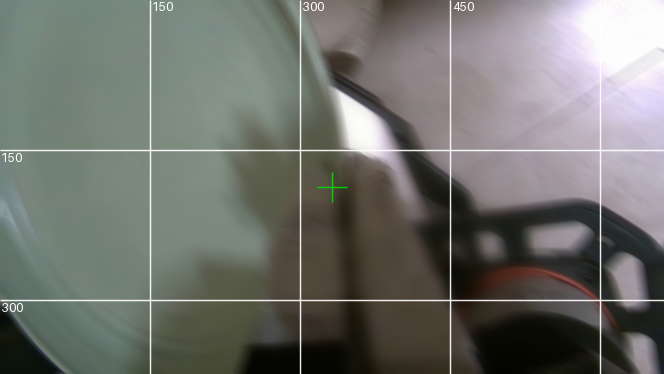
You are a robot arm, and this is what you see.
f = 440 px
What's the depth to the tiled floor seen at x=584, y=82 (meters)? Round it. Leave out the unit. 0.67
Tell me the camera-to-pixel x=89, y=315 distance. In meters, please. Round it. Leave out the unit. 0.20
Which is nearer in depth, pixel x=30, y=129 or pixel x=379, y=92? pixel x=30, y=129
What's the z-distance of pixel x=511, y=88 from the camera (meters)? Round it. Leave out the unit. 0.71
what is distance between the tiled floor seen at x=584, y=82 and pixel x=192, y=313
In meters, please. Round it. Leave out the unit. 0.68
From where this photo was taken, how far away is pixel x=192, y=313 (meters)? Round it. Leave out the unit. 0.20
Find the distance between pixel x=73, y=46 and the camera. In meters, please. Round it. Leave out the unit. 0.18
